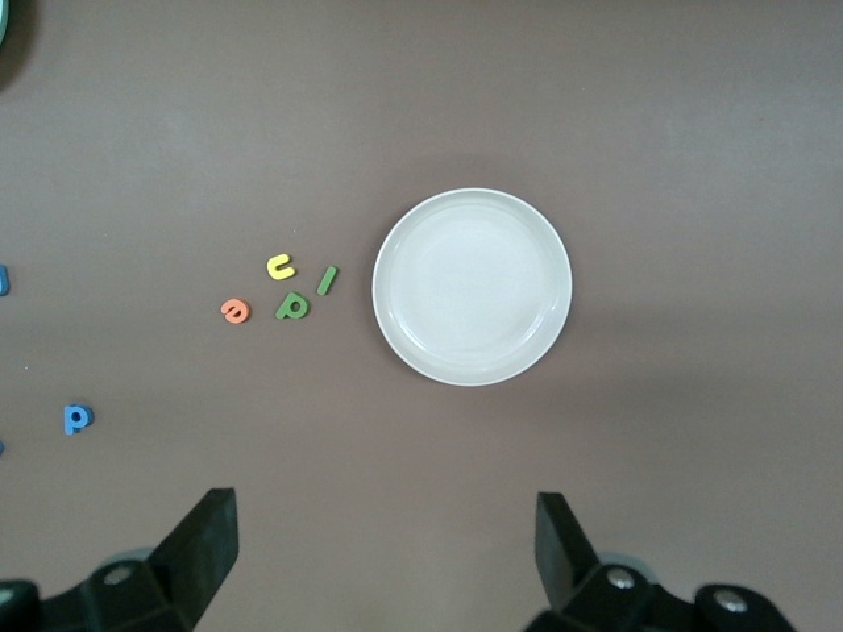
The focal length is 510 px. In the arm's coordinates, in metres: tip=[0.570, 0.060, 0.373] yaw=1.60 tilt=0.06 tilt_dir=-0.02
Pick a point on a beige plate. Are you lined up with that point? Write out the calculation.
Beige plate: at (473, 285)
Where the gripper would land: (411, 313)
Gap right in the image ≈ 0.065 m
Gap up in the image ≈ 0.028 m
Image right, in the arm's axes = (cos(yaw), sin(yaw)) = (cos(1.60), sin(1.60)) = (-0.029, 1.000)
Image up, in the arm's axes = (-sin(yaw), cos(yaw)) = (-1.000, -0.029)
Move = gap right · image right + gap up · image up = 0.065 · (-0.029, 1.000) + 0.028 · (-1.000, -0.029) = (-0.030, 0.064) m
Target = tip + move = (0.570, 0.060) + (-0.030, 0.064) = (0.540, 0.124) m
Distance to move = √((-0.030)² + 0.064²) = 0.071 m
Lined up (within 0.02 m)? 0.071 ≥ 0.02, so no
